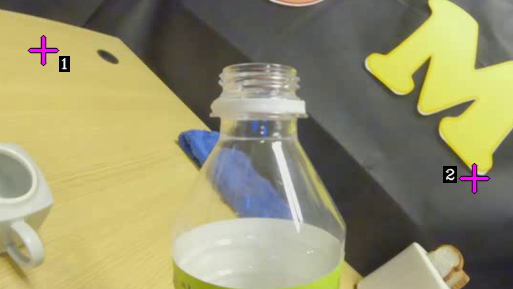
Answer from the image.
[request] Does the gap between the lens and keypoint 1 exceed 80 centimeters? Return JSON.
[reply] {"estimate": false}
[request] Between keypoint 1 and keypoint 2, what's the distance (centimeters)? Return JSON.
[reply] {"estimate_cm": 91.2}
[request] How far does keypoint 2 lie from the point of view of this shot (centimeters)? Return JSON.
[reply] {"estimate_cm": 49.9}
